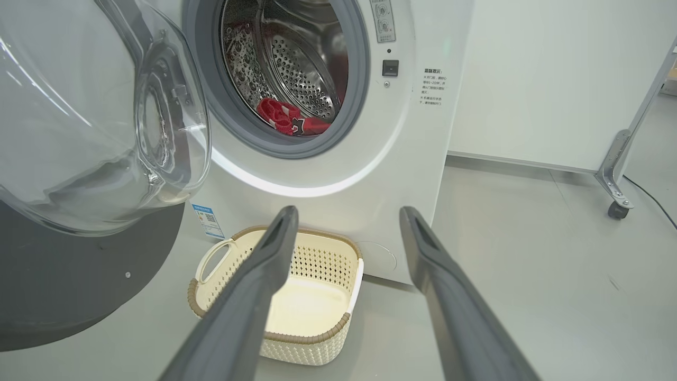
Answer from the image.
how far is it the basket located at <312, 349> to the clothes located at <285, 117>
Answer in a sentence.
That's roughly 16.5 inches.
How much more distant from the viewpoint is the clothes located at <285, 117> than the basket located at <312, 349>? Tell me briefly.
Roughly 6.9 inches farther from the camera.
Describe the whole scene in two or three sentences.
A white front-loading washing machine stands with its round door open and a red item inside the drum. A cream basket with a brown rim sits empty on the pale floor in front of it. Two grey gripper fingers reach in from the bottom of the view, and a white panel on a wheeled stand is at the right.
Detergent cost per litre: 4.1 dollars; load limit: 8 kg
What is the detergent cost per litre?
4.1 dollars
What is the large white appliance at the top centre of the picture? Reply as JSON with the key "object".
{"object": "washing machine"}
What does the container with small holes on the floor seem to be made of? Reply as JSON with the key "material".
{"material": "plastic"}
Estimate how far the surface at <286, 369> lies from the surface at <460, 159> in the physical scene. Tell me briefly.
Estimated: 36.0 inches.
